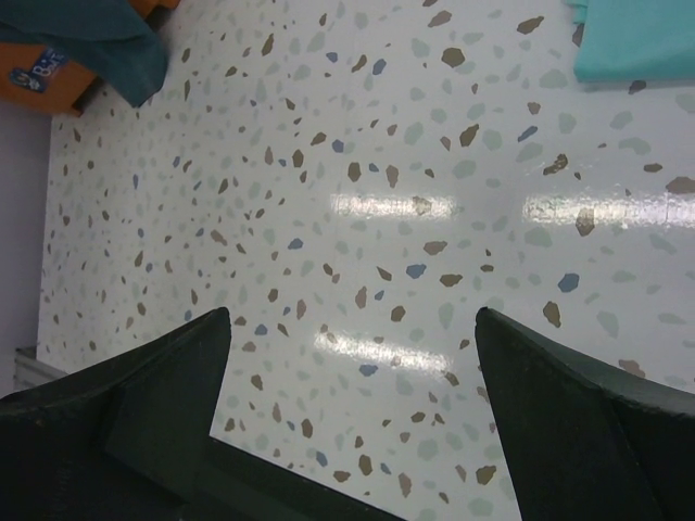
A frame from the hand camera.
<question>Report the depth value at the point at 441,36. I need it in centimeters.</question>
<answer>36.4 centimeters</answer>
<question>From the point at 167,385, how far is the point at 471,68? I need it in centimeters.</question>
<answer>34.5 centimeters</answer>
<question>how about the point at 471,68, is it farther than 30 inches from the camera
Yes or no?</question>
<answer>no</answer>
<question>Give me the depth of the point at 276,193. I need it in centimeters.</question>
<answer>45.5 centimeters</answer>
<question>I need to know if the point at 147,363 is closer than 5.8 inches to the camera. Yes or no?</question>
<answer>yes</answer>
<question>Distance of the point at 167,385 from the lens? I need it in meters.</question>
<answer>0.099 meters</answer>
